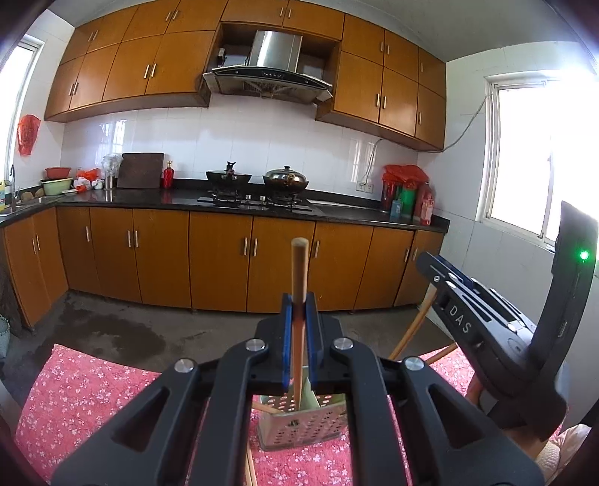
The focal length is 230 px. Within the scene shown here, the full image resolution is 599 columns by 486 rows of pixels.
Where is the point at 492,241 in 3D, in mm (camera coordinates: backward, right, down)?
(-1233, 1420, -18)

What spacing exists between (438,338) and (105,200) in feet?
8.813

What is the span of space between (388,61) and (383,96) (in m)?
0.368

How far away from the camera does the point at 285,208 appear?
4.757ft

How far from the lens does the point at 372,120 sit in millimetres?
1494

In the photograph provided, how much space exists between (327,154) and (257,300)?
4.372ft

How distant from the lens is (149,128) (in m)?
1.470

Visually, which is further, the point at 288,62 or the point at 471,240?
the point at 471,240

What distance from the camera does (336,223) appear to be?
1.460 metres

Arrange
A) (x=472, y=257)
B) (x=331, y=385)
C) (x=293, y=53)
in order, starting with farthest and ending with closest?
(x=472, y=257), (x=293, y=53), (x=331, y=385)

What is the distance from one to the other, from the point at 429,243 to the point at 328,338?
1.941 metres

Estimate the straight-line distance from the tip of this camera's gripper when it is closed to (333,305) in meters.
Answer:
1.631

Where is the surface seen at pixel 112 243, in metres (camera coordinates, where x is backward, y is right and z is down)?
(-1.153, -1.223, -0.004)

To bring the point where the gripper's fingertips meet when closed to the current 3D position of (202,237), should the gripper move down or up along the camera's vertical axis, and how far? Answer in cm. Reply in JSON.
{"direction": "up", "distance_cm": 7.2}

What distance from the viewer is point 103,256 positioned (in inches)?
45.62

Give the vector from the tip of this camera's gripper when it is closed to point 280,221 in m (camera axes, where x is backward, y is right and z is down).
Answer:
(-1.248, -0.103, -0.169)

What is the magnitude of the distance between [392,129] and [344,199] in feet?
2.534

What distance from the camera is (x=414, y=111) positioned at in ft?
5.010

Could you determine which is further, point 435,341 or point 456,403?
point 435,341

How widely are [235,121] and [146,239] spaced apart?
1.140 metres

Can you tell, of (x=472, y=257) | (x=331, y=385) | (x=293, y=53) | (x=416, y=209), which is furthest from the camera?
(x=416, y=209)

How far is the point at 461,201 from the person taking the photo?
5.064ft

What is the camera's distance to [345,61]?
4.236 ft

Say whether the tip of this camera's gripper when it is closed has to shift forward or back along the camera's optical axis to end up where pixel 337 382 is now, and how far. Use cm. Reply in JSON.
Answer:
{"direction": "back", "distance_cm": 6.7}

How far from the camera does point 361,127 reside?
5.674ft

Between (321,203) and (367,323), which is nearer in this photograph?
(367,323)

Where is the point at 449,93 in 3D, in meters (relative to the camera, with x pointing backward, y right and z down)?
(-1.485, 1.447, -1.441)
